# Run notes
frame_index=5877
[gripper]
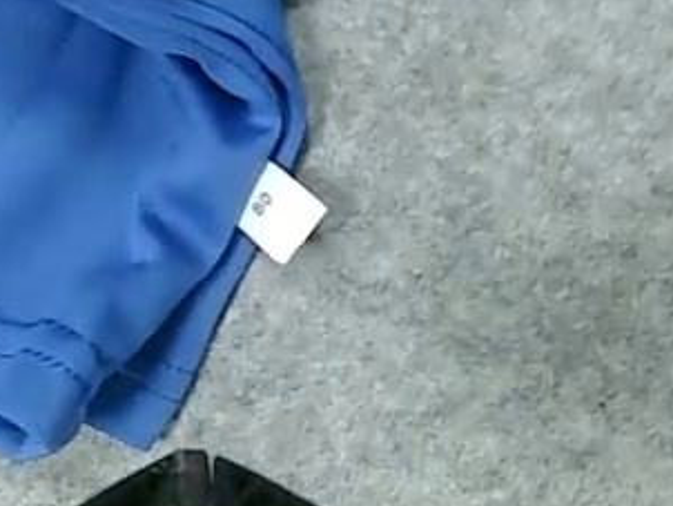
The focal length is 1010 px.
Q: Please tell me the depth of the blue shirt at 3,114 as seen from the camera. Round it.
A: The depth is 0.19 meters.
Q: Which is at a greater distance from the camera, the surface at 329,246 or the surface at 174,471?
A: The surface at 329,246 is further.
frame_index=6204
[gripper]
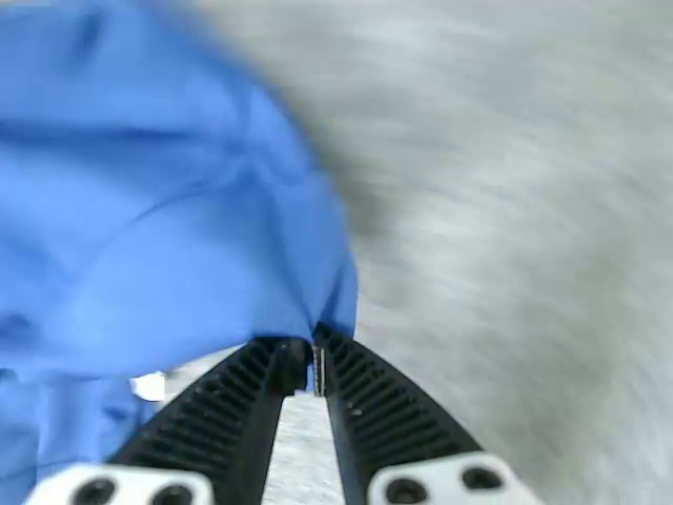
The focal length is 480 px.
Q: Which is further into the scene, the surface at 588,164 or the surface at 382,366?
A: I'd go with the surface at 588,164.
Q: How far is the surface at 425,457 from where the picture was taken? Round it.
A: 0.08 meters or so.
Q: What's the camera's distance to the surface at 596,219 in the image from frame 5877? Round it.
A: Roughly 0.20 meters.
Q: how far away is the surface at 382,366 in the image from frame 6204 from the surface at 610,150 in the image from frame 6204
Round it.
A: Approximately 0.15 meters.
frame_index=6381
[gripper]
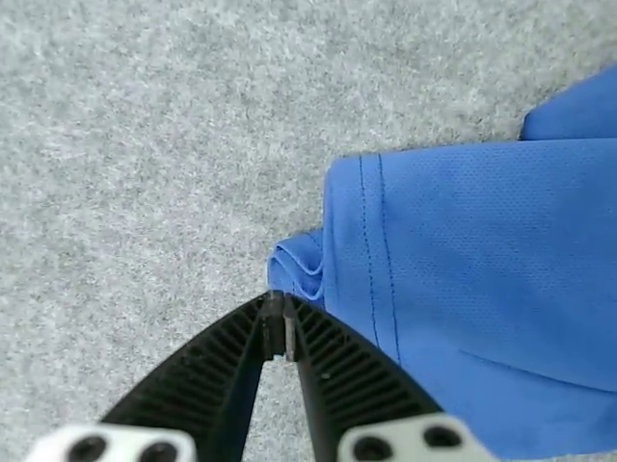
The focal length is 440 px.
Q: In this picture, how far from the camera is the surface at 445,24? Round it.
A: It's roughly 0.16 meters from the lens.
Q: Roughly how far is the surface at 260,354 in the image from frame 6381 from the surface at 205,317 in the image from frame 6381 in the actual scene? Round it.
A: Just about 0.07 meters.
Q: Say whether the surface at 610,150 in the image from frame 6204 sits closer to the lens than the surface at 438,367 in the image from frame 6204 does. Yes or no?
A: yes
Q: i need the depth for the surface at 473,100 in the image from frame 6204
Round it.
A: I'd say 0.18 meters.
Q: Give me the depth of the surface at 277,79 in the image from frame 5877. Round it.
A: It's about 0.19 meters away.
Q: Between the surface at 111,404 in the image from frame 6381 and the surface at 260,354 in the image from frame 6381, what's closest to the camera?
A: It's the surface at 260,354 in the image from frame 6381.
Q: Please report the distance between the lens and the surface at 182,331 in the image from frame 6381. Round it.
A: 0.19 meters, roughly.
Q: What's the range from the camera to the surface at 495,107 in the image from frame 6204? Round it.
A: About 0.18 meters from the camera.
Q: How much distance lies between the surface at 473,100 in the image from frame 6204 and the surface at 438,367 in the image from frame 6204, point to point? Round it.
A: About 0.13 meters.
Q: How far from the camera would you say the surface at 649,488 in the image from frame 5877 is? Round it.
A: Roughly 0.21 meters.
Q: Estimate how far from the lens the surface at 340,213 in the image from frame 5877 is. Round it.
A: Estimated at 0.20 meters.
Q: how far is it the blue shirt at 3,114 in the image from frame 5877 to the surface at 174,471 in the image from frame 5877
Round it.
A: Estimated: 0.09 meters.
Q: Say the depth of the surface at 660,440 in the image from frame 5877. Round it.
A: The surface at 660,440 in the image from frame 5877 sits about 0.21 meters away.
